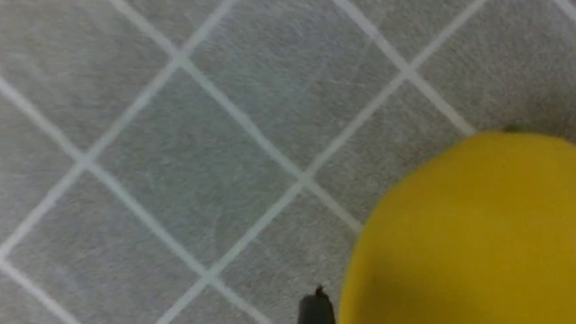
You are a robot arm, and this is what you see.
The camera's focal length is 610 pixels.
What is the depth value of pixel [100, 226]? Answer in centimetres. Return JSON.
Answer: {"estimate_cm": 18.0}
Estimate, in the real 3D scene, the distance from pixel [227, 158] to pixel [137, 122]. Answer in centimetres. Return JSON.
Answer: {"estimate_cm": 2.9}
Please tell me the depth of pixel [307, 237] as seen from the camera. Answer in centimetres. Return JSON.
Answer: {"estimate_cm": 17.8}
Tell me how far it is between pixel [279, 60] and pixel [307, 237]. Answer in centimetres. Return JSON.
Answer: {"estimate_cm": 5.2}
